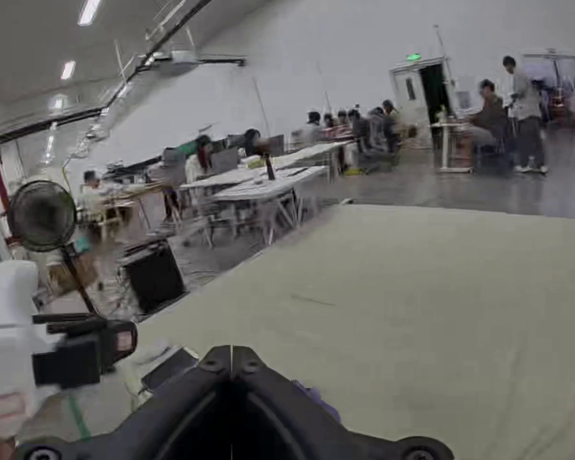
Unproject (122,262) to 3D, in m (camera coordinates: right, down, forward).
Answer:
(-1.149, 0.232, 1.664)

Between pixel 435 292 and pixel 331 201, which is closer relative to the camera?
pixel 435 292

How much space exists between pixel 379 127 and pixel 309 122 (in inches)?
53.08

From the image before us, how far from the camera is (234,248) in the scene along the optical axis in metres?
2.742

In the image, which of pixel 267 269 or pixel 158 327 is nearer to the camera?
pixel 158 327

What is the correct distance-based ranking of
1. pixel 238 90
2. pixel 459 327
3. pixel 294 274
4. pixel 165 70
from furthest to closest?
pixel 238 90 > pixel 165 70 > pixel 294 274 > pixel 459 327

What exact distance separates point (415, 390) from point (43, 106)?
34.534 ft

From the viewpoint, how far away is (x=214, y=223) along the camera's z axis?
309.0 cm

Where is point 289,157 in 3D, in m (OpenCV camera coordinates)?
(0.032, -0.694, 2.561)

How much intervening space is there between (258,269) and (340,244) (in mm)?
370

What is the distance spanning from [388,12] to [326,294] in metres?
7.386

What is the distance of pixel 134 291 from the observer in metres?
1.668

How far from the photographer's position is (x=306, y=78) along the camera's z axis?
725.7cm

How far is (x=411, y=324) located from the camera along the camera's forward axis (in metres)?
0.640

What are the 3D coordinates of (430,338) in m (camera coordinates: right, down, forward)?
(0.355, 0.253, 0.579)

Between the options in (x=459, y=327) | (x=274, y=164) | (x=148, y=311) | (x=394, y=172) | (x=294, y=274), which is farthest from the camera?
(x=394, y=172)

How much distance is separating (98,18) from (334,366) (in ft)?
25.709

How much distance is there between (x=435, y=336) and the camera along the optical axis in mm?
578

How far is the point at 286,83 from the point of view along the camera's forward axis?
7687mm

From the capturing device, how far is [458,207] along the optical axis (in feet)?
8.519

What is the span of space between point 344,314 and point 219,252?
215.9 cm

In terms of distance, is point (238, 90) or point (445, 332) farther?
point (238, 90)

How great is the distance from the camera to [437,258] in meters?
0.896
